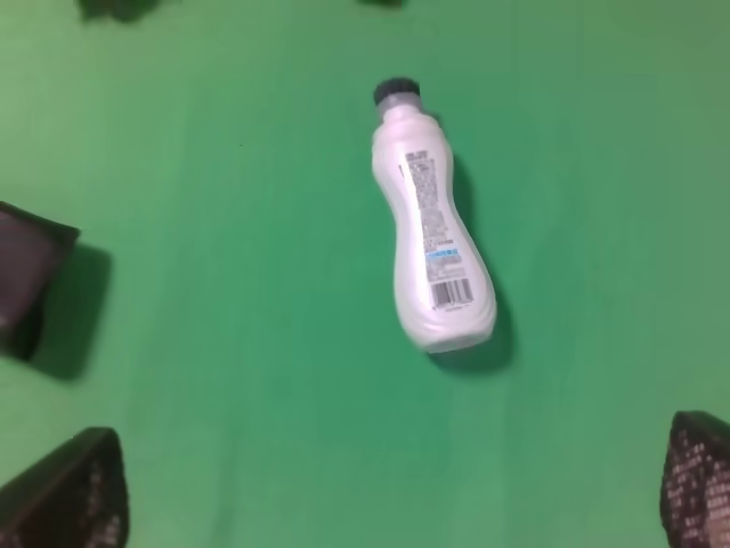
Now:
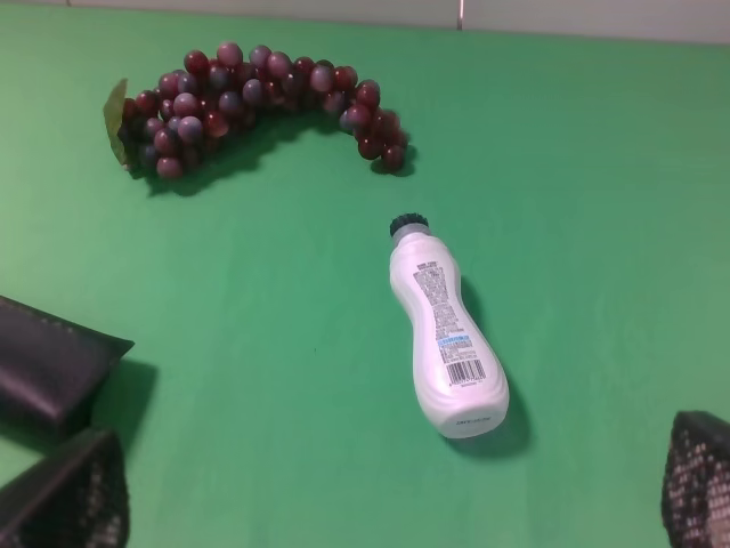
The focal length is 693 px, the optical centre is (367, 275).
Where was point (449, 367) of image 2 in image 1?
[435, 286]
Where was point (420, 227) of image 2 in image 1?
[410, 98]
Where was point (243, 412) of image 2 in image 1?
[209, 313]
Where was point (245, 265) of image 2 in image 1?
[205, 127]
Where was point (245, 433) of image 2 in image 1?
[213, 337]
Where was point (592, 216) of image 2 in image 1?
[613, 77]
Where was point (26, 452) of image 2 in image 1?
out of view
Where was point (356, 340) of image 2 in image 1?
[333, 232]
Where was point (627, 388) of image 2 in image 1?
[622, 299]
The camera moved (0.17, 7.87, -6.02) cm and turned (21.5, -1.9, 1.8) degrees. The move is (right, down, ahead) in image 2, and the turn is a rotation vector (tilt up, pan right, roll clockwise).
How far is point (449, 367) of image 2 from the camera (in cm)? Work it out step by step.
In image 1: (435, 286)
Lens distortion: small
With the camera's turn undone = (435, 286) rotated by (-21.5, 1.9, -1.8) degrees = (470, 559)
Disparity in y = 559 - 367 = 192 px
Pixels from centre = 559 - 275 = 284 px
Depth = (focal length × move down - pixels from centre × move ahead) / disparity = (693 × 7.87 - 284 × (-6.02)) / 192 = (5453.91 - (-1709.68)) / 192 = 7163.59 / 192 = 37.3 cm
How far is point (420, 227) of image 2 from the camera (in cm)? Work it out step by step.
In image 1: (410, 98)
Lens distortion: small
With the camera's turn undone = (410, 98) rotated by (-21.5, 1.9, -1.8) degrees = (431, 360)
Disparity in y = 360 - 227 = 133 px
Pixels from centre = 360 - 275 = 85 px
Depth = (focal length × move down - pixels from centre × move ahead) / disparity = (693 × 7.87 - 85 × (-6.02)) / 133 = (5453.91 - (-511.7)) / 133 = 5965.61 / 133 = 44.9 cm
